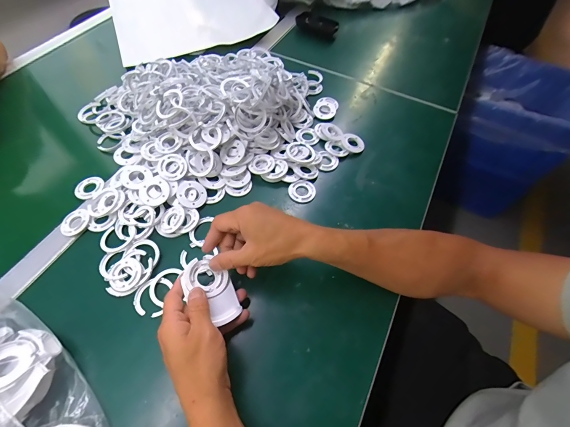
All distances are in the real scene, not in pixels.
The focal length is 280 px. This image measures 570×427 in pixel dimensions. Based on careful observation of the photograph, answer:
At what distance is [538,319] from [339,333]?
205mm

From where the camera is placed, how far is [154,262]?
0.389 meters

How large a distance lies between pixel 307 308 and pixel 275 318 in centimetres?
4.4

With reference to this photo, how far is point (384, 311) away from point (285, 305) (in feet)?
0.419

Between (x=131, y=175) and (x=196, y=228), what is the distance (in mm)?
139

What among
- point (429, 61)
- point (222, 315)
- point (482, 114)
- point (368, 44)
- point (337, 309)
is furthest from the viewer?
point (482, 114)

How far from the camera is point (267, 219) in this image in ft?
1.047

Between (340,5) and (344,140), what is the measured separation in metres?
0.529

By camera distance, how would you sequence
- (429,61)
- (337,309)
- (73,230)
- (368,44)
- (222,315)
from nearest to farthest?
1. (222,315)
2. (337,309)
3. (73,230)
4. (429,61)
5. (368,44)

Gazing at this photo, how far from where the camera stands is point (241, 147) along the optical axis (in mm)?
469

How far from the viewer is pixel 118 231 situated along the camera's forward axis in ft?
1.368

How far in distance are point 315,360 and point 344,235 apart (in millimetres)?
157

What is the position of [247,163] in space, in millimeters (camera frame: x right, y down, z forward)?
(-63, -84, 476)

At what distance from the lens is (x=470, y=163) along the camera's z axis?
123.8 cm

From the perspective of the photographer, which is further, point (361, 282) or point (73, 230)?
point (73, 230)

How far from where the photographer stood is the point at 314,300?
0.376m

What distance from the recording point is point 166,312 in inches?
12.03

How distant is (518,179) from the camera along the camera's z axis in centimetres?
119.8

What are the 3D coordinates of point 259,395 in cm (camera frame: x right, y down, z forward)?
(-2.9, 21.1, 32.8)

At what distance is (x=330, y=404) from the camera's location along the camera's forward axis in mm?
320

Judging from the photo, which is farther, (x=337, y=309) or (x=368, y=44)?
(x=368, y=44)

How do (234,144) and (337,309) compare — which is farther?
(234,144)

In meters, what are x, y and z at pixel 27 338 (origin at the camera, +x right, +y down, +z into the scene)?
(-0.294, 0.143, 0.323)
